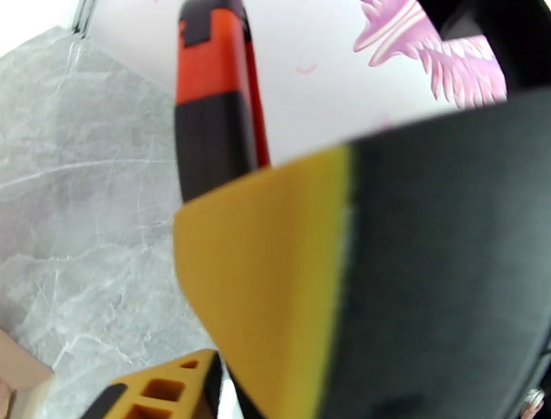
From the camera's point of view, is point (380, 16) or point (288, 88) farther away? point (288, 88)
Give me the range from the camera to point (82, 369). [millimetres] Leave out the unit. 194
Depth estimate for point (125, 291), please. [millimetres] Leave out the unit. 260
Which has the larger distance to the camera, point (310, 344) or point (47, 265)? point (47, 265)
